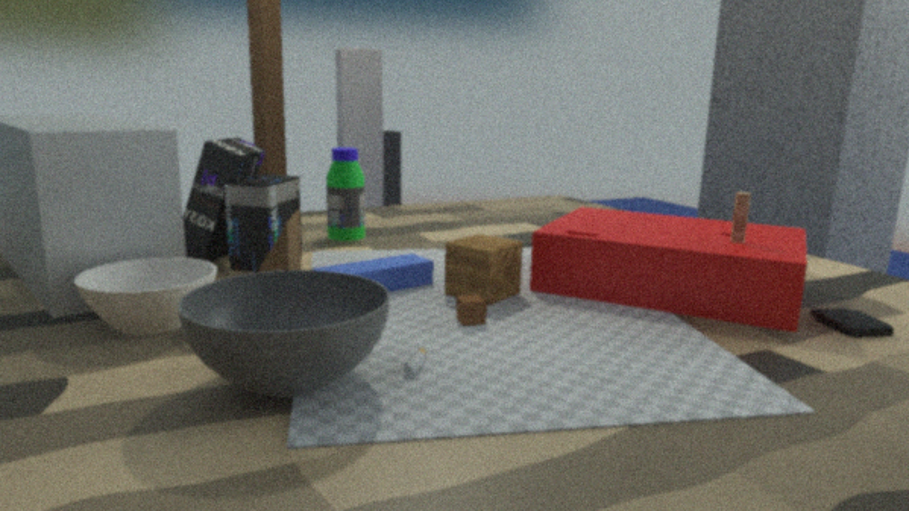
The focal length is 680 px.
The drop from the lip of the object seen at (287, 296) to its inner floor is 4.9 cm.
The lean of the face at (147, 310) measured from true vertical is 28 deg.
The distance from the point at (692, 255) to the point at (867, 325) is 13.9 cm.
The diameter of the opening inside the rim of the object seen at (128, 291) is 9.2 cm.
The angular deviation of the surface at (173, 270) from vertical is 22 deg.
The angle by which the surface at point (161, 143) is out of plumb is 0 deg.
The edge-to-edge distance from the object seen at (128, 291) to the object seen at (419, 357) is 16.7 cm.
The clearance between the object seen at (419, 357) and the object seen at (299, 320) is 2.5 cm.
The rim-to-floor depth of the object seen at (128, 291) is 3.5 cm.
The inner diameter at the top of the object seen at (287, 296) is 11.7 cm.
